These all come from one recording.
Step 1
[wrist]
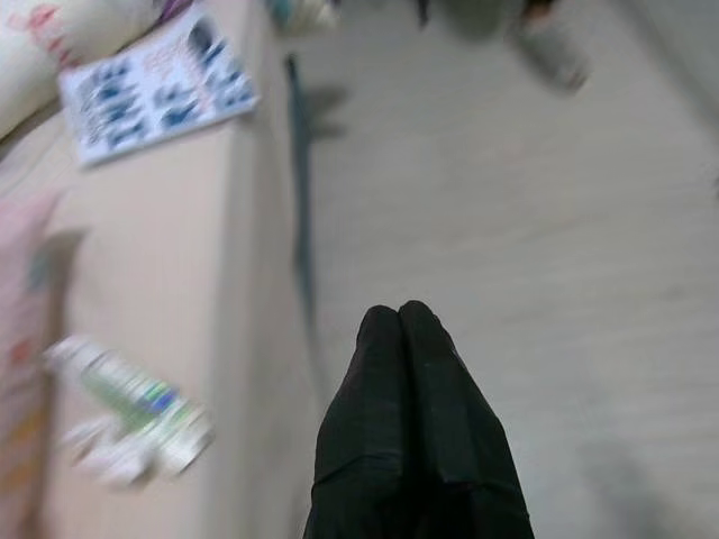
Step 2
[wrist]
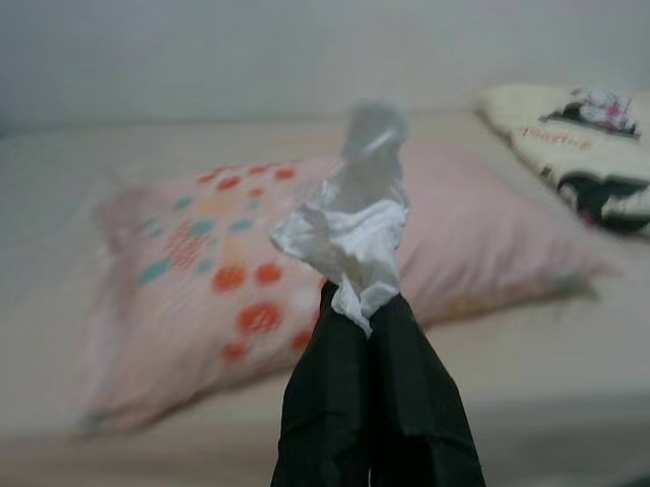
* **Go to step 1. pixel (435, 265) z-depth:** 90.8 centimeters
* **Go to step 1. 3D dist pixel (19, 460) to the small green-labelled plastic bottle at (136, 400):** 8.1 centimeters
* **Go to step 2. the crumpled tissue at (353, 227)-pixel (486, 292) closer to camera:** the crumpled tissue at (353, 227)
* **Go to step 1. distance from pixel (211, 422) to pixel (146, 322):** 10.9 centimeters
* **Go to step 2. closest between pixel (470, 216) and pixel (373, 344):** pixel (373, 344)
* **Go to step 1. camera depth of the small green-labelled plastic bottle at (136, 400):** 36.9 centimeters
